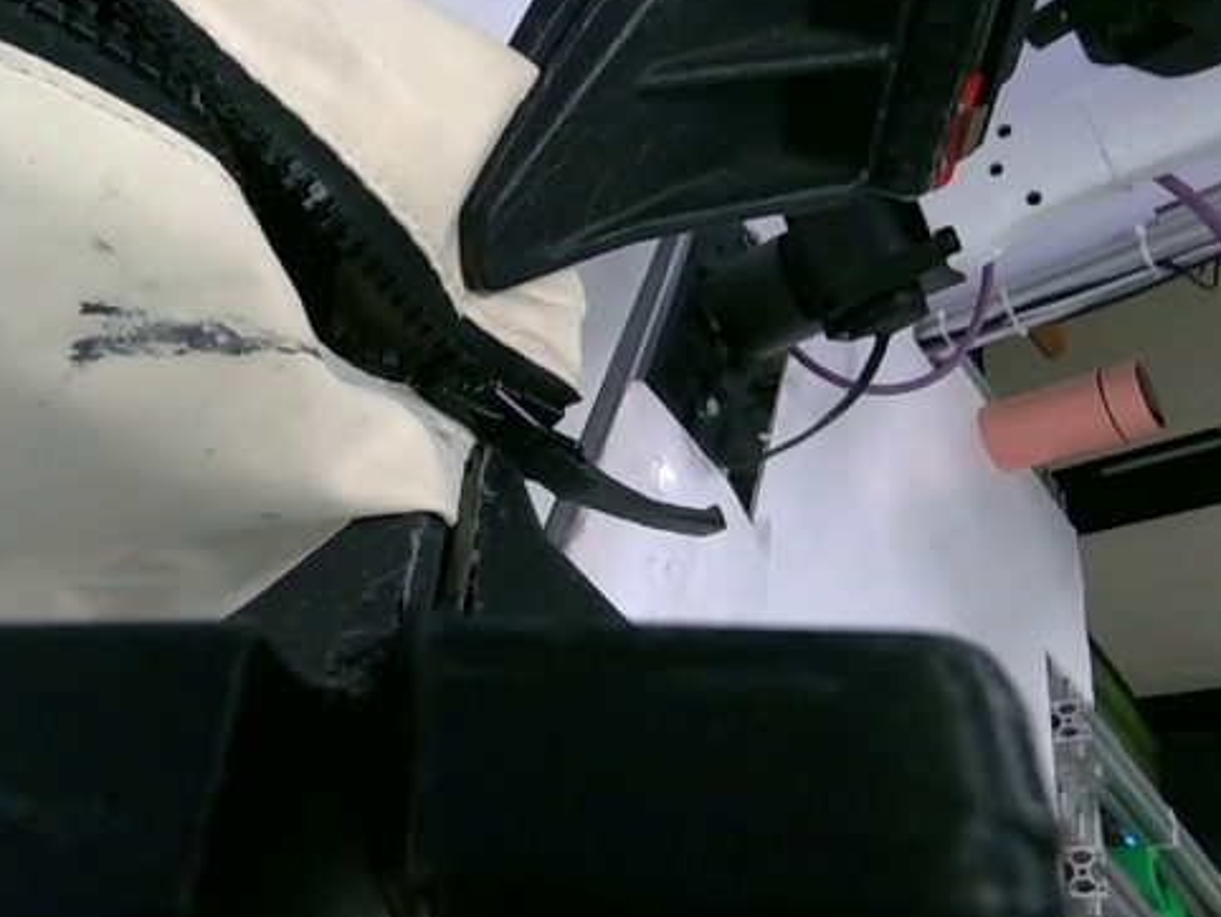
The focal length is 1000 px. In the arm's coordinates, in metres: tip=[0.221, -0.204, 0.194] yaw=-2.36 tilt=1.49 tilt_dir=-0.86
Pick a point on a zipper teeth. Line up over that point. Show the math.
Zipper teeth: at (282, 183)
Where the gripper would land: (19, 687)
Offset right in the picture ~ -0.047 m (as if seen from straight overhead; perspective puts the point's pixel right of the landing spot)
Offset up in the picture ~ 0.012 m
Picture right, in the arm's axes = (cos(yaw), sin(yaw)) = (cos(-2.36), sin(-2.36)) = (-0.710, -0.704)
Picture up, in the arm's axes = (-sin(yaw), cos(yaw)) = (0.704, -0.710)
Move = offset right * picture right + offset up * picture up = -0.047 * (-0.710, -0.704) + 0.012 * (0.704, -0.710) = (0.042, 0.025) m
New position = tip + move = (0.221, -0.204) + (0.042, 0.025) = (0.263, -0.179) m
Distance to move = sqrt(0.042**2 + 0.025**2) = 0.049 m
Lined up already (within 0.02 m)? 0.049 >= 0.02, so no
